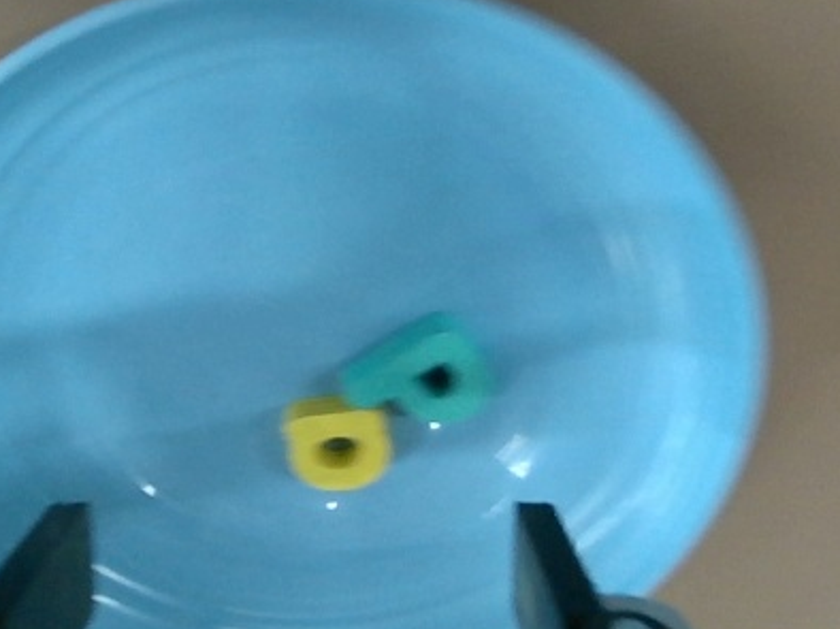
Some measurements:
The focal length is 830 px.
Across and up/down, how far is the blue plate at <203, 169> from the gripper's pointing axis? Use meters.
0.02 meters left, then 0.07 meters up.

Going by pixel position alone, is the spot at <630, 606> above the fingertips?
No.

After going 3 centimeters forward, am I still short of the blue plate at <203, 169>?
No.

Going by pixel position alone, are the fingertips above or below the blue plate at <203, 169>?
Below.

